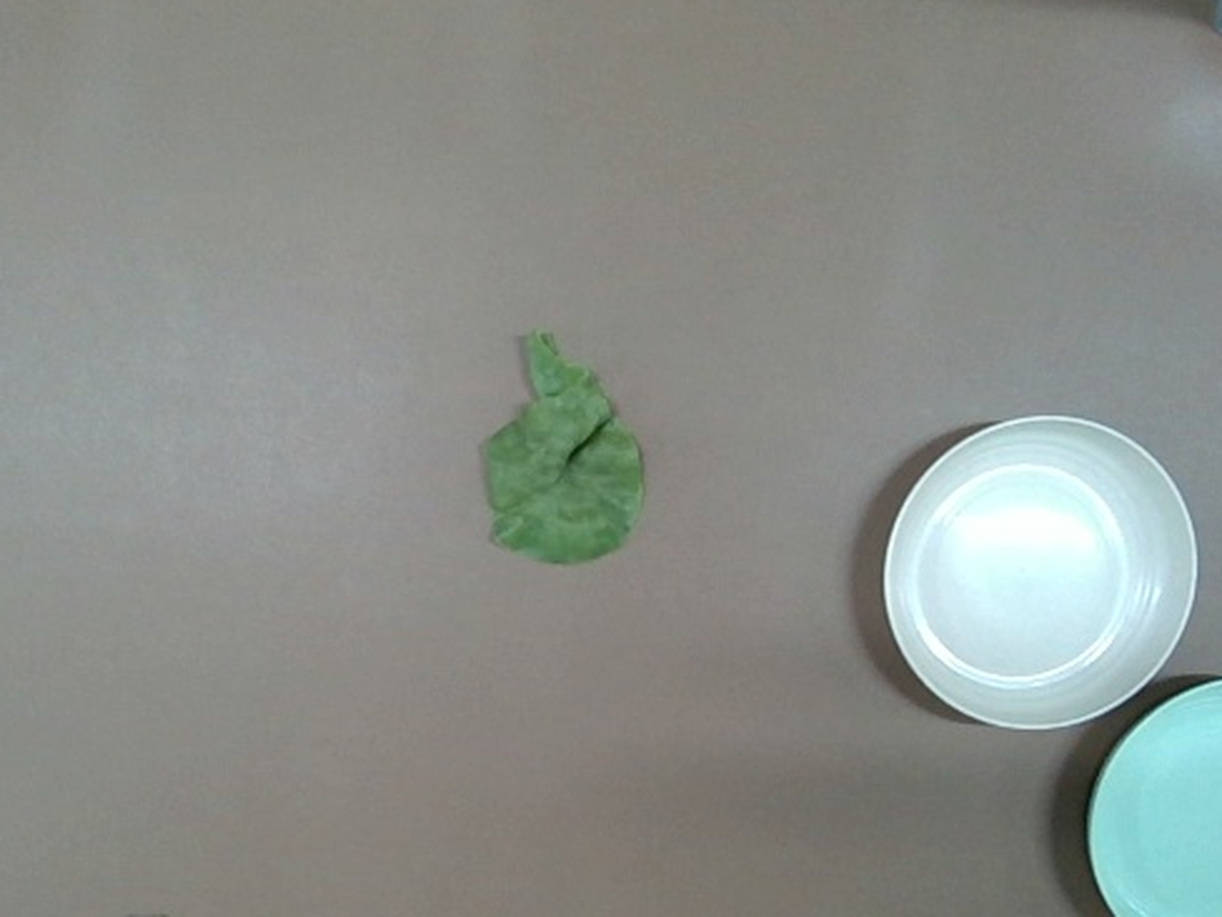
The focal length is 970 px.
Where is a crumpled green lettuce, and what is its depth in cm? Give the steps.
Location: (564, 474)
Edge pixels: (531, 556), (600, 387)
Size in pixels = √((600 − 531)² + (556 − 387)²) = 183 px
Actual size ≈ 11.5 cm
Depth = focal length × actual size / size in pixels = 970 × 11.5 / 183 = 61.0 cm
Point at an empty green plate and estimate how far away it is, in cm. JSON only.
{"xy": [1208, 828], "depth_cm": 64.1}
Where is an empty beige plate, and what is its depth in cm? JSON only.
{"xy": [1042, 572], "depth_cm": 62.5}
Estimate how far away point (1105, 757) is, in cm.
64.4
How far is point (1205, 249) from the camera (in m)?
0.614
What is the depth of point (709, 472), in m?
0.626
